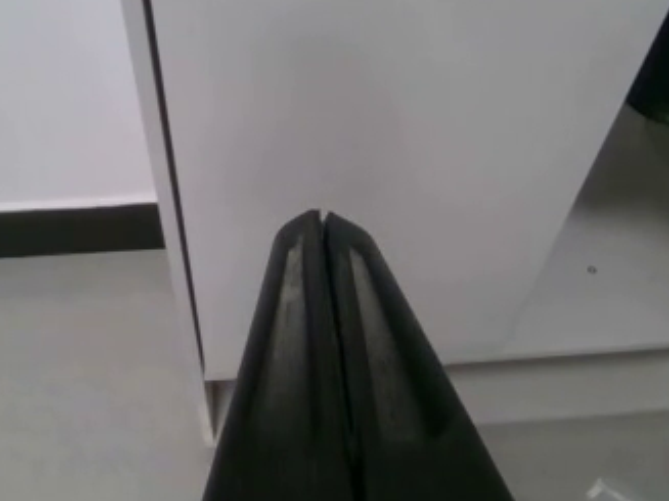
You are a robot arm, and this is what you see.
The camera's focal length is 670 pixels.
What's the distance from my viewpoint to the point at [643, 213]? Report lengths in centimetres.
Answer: roughly 49.9 cm
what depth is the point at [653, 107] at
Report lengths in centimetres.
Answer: roughly 33.2 cm
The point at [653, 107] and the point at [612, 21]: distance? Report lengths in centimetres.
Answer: roughly 9.7 cm
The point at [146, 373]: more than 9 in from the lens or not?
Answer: yes
